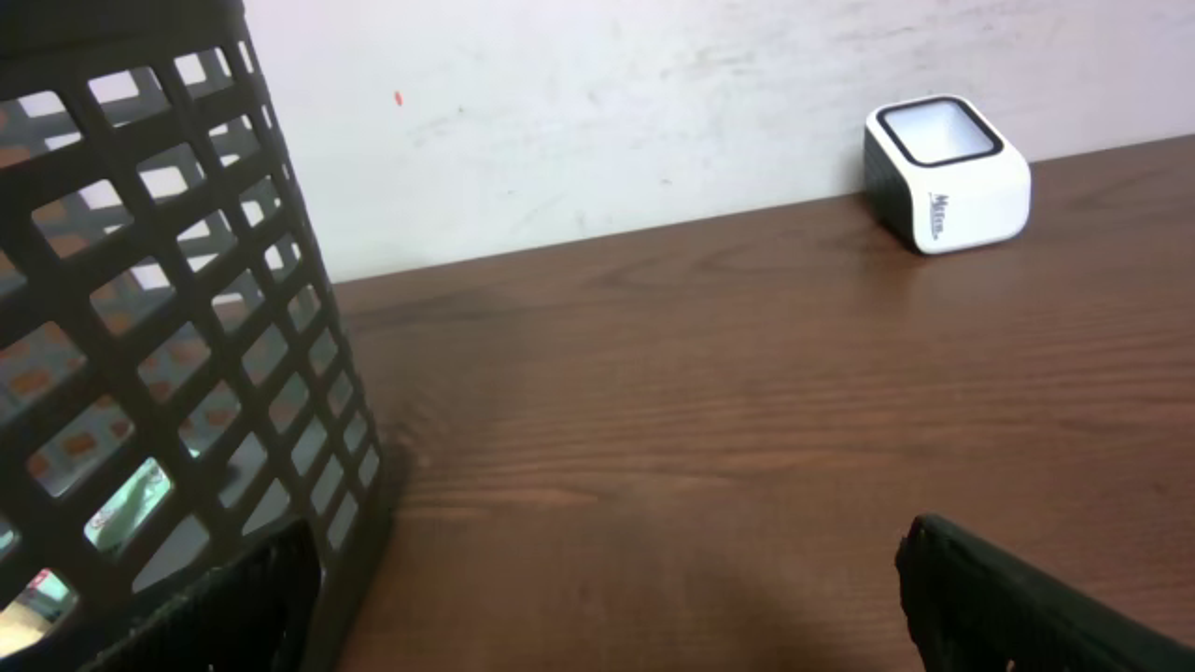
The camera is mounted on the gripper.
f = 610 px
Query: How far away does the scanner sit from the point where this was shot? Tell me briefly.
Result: 43.9 centimeters, roughly.
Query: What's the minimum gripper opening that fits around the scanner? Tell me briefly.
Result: Approximately 12.6 centimeters.
